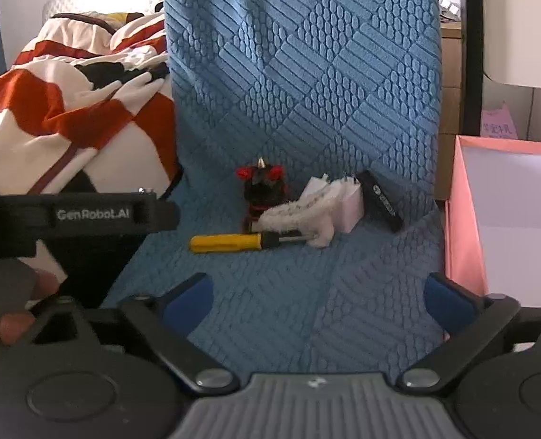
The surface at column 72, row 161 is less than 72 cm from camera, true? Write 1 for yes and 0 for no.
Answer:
1
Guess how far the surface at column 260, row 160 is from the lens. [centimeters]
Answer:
41.0 cm
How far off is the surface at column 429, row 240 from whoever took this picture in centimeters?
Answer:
36.6 cm
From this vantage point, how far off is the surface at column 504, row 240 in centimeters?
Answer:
32.9 cm
